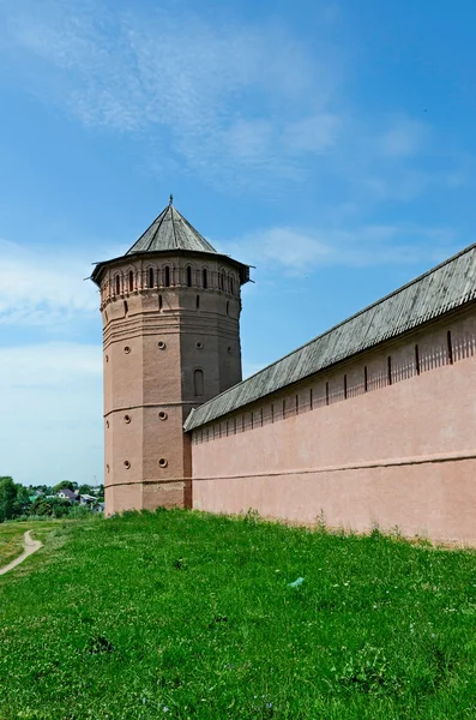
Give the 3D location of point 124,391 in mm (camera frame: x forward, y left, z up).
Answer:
(22625, 3492, -974)

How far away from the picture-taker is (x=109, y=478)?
23422 millimetres

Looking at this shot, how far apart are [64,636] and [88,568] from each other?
4.48 metres

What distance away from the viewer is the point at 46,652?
17.3 ft

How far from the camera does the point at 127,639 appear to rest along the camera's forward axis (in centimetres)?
541

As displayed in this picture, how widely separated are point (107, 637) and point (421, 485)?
4.40 m

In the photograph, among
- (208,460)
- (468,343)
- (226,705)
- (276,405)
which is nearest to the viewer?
(226,705)

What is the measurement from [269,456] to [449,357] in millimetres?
6964

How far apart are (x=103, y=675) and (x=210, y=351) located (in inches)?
722

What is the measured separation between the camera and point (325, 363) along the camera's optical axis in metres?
11.3

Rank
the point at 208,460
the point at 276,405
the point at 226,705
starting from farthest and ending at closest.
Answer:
the point at 208,460, the point at 276,405, the point at 226,705

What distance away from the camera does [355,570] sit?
22.6 feet

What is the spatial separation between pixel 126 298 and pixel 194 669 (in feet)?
62.6

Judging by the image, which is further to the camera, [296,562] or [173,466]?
[173,466]

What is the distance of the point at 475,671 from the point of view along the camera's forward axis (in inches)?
148

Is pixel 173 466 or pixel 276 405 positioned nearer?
pixel 276 405

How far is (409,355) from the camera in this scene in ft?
29.3

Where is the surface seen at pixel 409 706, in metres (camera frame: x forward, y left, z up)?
(3.54, -0.82, -1.66)

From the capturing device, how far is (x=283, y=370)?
45.5ft

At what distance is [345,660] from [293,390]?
355 inches

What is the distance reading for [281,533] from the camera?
11.3 metres

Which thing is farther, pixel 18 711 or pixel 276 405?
pixel 276 405

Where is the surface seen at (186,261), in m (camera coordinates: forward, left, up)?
(22.78, 1.59, 3.05)
